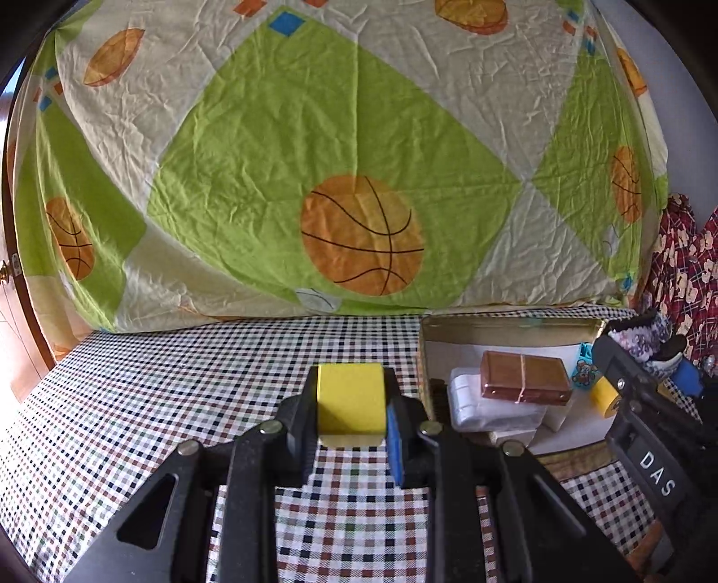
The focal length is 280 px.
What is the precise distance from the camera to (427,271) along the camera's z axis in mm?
354

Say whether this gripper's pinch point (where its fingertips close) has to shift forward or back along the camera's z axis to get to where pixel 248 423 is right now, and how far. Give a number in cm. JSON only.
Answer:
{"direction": "forward", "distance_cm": 10.6}

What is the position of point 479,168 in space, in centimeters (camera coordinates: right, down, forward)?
(16.7, -17.9, 29.5)

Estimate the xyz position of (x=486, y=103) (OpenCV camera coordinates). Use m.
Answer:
(0.180, -0.269, 0.255)

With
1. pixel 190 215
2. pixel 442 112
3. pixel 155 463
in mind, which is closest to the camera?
pixel 155 463

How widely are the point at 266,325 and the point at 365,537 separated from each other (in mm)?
325

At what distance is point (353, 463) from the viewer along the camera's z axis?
0.646 ft

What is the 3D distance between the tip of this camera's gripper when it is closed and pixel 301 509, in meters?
0.121

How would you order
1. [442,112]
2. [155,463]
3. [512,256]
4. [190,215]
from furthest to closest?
[512,256], [190,215], [442,112], [155,463]

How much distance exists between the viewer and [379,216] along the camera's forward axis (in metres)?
0.319

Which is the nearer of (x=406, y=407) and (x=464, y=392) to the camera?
(x=406, y=407)

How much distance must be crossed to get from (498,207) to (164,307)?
0.521 meters

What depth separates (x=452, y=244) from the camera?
0.339 meters

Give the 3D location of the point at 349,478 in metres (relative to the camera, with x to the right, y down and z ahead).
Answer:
(-0.001, 0.134, 0.184)

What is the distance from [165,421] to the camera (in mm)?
224

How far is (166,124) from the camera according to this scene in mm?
238

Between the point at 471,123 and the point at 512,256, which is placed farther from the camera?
the point at 512,256

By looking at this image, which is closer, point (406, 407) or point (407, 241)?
point (406, 407)

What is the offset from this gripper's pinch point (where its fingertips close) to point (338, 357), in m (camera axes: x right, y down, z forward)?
(-0.014, 0.027, 0.201)

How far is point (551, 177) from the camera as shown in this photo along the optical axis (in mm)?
297

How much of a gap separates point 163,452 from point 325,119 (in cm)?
39.3

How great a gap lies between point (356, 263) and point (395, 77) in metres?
0.248

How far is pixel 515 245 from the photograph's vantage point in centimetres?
34.2

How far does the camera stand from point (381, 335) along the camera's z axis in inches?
14.50

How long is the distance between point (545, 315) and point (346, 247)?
13.48 inches

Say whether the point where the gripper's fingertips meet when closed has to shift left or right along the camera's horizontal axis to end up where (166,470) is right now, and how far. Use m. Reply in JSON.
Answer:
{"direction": "left", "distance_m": 0.049}

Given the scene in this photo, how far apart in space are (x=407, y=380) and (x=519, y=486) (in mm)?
243
